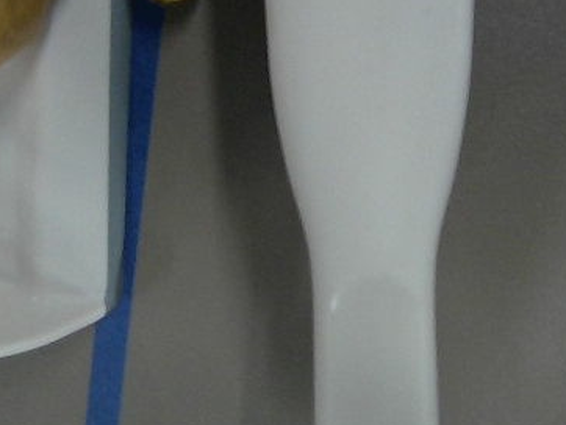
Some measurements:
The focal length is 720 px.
The depth at the point at (139, 382) is 21.2 centimetres.
The z-distance from the camera to the point at (200, 269) is 20.1 centimetres.
The photo places the point at (315, 174) at a depth of 12.3 centimetres.
The point at (427, 361) has a depth from the camera of 12.3 centimetres.
Of the point at (294, 417) and the point at (386, 205), the lower depth value goes to the point at (386, 205).
The point at (27, 197) is at a depth of 20.4 centimetres.
